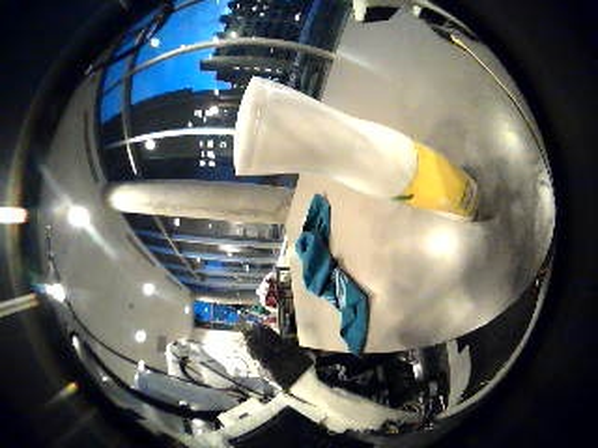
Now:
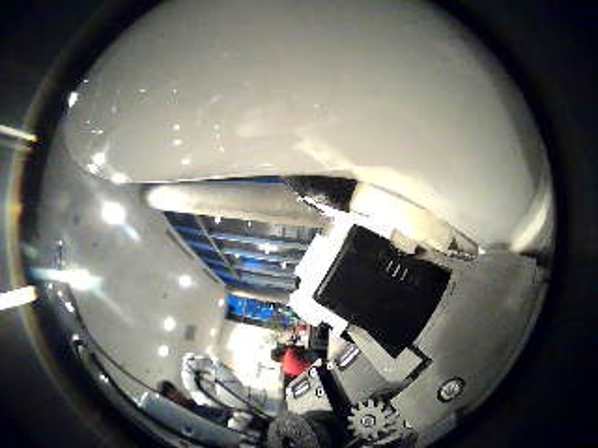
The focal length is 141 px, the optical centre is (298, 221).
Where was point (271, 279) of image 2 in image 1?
[236, 280]
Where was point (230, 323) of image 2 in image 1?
[200, 331]
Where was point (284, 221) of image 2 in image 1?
[246, 219]
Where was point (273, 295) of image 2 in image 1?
[239, 297]
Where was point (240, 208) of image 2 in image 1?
[201, 207]
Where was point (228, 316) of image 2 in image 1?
[197, 324]
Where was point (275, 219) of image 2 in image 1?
[237, 217]
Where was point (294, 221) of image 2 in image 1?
[255, 219]
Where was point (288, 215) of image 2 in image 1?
[250, 213]
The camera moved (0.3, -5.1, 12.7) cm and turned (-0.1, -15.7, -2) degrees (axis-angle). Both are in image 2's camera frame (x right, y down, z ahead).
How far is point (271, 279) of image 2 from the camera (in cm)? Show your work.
Same point in image 1: (236, 280)
Lens distortion: too large to triangulate
Depth by eye ≈ 528.3 cm
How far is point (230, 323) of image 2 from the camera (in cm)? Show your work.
Same point in image 1: (200, 331)
Lens distortion: too large to triangulate
Depth by eye ≈ 476.8 cm
